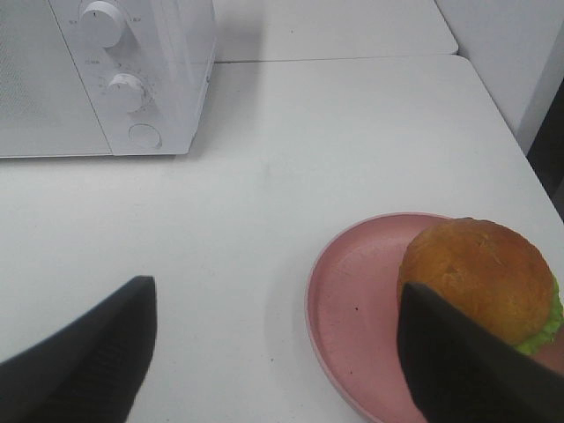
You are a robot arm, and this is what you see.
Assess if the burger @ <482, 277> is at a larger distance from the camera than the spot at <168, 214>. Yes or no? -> No.
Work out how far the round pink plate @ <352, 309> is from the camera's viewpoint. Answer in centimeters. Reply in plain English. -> The range from the camera to the round pink plate @ <352, 309> is 39.1 centimeters.
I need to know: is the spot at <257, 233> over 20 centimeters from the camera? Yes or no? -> Yes.
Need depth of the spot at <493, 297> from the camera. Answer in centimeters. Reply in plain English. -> The spot at <493, 297> is at a depth of 28.6 centimeters.
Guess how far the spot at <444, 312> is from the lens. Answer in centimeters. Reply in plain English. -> Seen from the camera, the spot at <444, 312> lies at a depth of 10.1 centimeters.
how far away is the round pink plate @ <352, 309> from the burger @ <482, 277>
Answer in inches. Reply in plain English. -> The distance of the burger @ <482, 277> from the round pink plate @ <352, 309> is about 5.1 inches.
